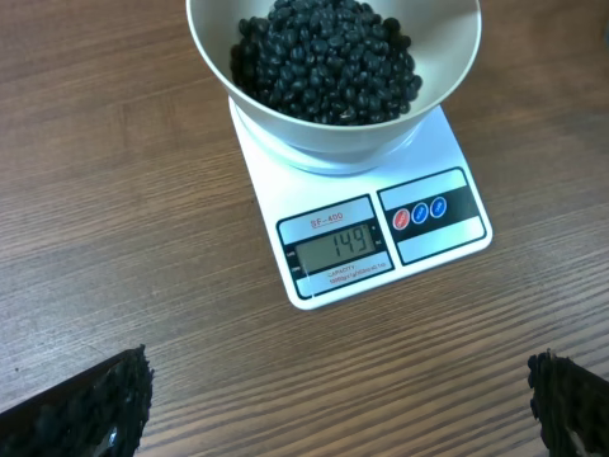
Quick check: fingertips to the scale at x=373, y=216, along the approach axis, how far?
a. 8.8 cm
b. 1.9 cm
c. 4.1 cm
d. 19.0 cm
d
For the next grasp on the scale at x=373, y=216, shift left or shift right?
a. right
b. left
a
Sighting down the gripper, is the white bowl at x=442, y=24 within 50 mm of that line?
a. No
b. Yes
a
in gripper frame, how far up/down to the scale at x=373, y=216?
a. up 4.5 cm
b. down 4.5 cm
b
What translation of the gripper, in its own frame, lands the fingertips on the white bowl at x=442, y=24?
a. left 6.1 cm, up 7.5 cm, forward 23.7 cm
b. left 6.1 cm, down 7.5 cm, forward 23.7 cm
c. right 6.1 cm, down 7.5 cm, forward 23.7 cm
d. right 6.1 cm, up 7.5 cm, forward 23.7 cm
d
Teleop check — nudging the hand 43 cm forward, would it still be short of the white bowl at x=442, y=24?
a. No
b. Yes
a
